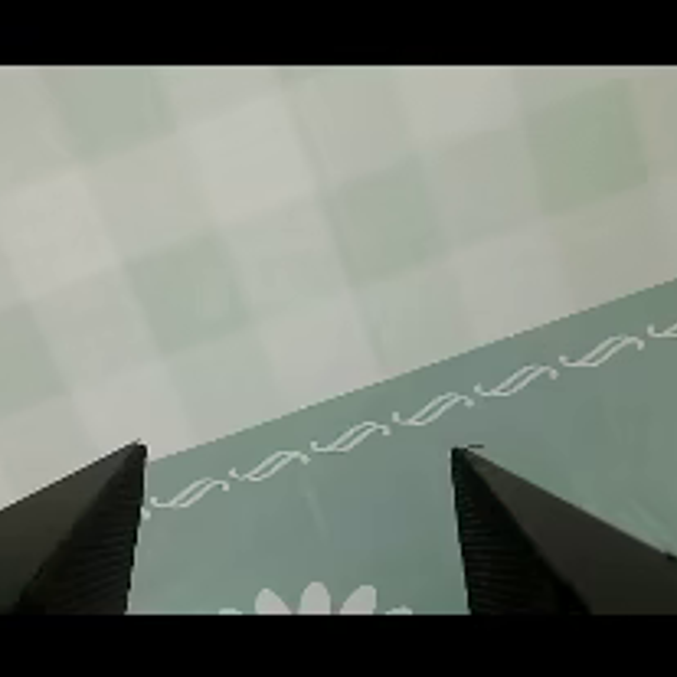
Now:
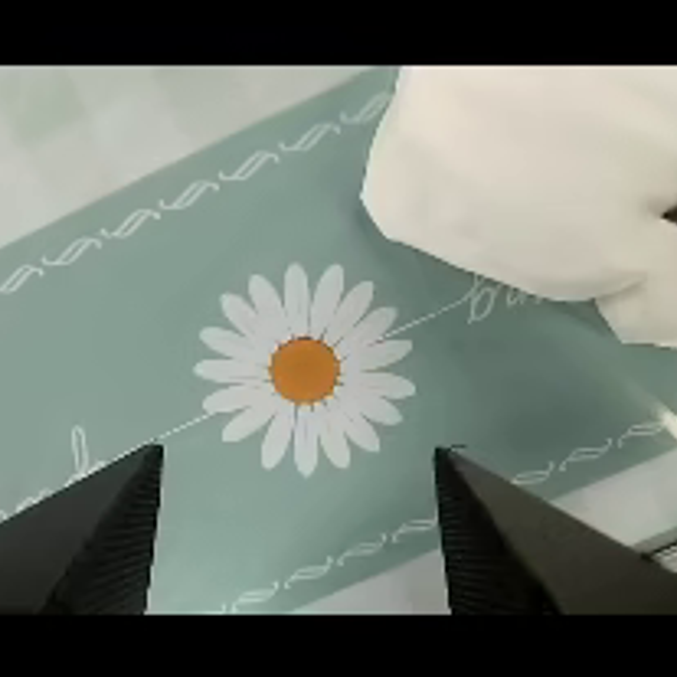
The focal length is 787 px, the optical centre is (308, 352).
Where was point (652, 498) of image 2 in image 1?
out of view
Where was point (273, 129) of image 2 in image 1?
[314, 421]
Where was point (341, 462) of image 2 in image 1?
out of view
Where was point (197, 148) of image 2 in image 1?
[215, 437]
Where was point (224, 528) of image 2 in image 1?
out of view
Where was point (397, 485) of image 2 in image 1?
out of view
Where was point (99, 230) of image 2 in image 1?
hidden
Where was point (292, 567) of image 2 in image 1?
out of view
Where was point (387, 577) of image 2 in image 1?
out of view
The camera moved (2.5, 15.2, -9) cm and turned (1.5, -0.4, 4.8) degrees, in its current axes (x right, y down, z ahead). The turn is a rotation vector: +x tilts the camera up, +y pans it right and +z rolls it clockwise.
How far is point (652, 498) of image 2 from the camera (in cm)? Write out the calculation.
Same point in image 1: out of view, so can't triangulate
Depth ~ 45.6 cm
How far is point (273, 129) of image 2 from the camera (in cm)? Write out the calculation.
Same point in image 1: (314, 421)
Lens distortion: small
With the camera's turn undone = (314, 421) rotated by (-1.5, 0.4, -4.8) degrees = (326, 441)
Shift in y = 441 - 129 = 312 px
Pixels from centre = 441 - 352 = 89 px
Depth = (focal length * move down - pixels from centre * move ahead) / shift = (787 * 15.2 - 89 * (-9)) / 312 = (11962.4 - (-801)) / 312 = 12763.4 / 312 = 40.9 cm
